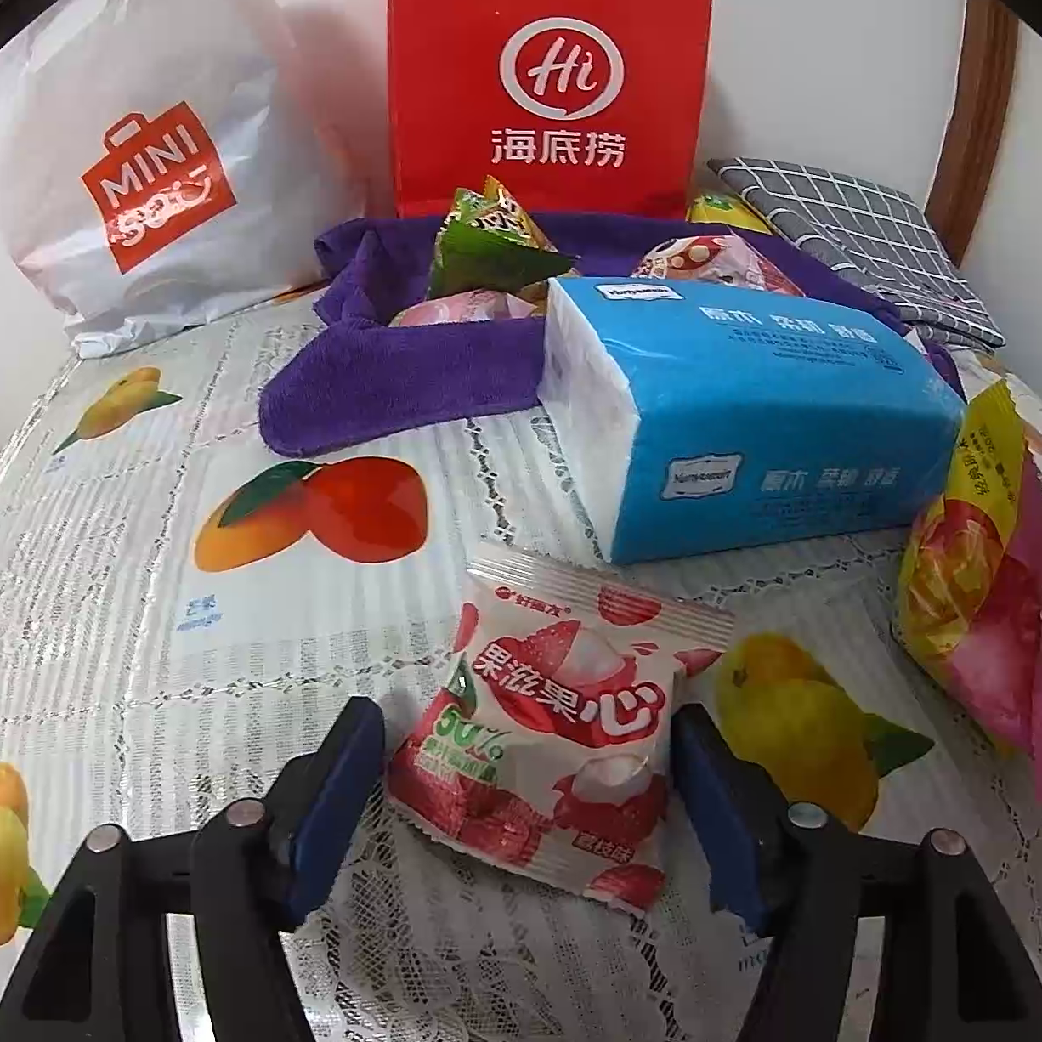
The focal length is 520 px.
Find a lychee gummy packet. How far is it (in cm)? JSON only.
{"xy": [553, 735], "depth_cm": 9.9}
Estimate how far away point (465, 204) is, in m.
0.211
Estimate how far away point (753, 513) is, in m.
0.147
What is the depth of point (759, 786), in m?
0.081
